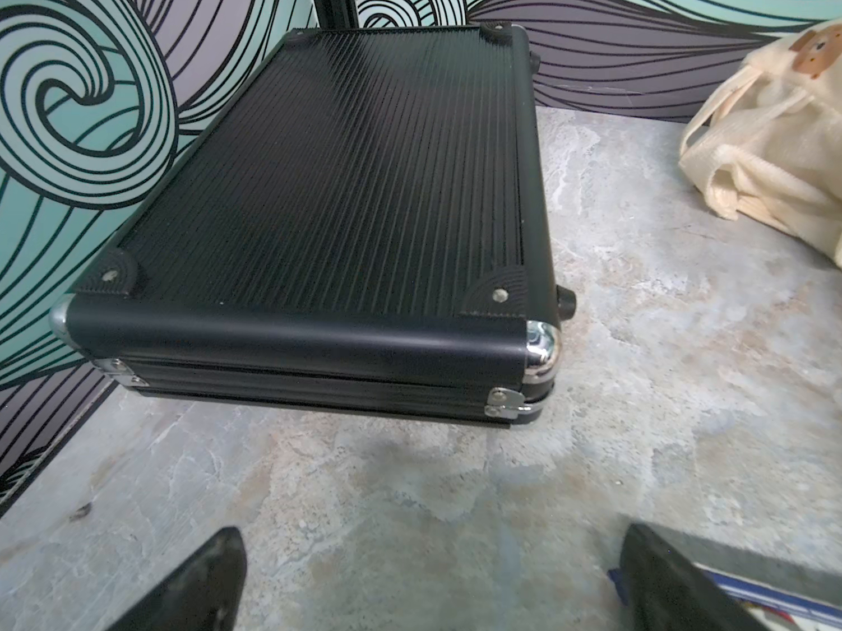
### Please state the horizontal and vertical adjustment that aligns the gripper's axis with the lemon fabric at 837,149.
right 21.2 cm; up 7.4 cm

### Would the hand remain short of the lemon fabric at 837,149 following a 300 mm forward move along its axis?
no

